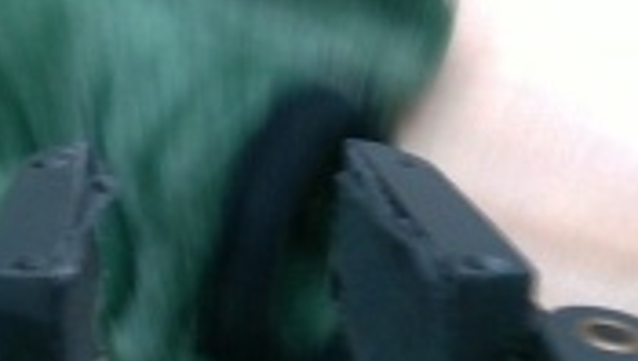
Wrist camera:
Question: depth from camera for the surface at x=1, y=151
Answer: 16.9 centimetres.

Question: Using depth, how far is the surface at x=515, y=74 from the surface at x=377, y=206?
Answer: 10.2 centimetres.

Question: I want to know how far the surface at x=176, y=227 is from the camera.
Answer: 14.0 centimetres.

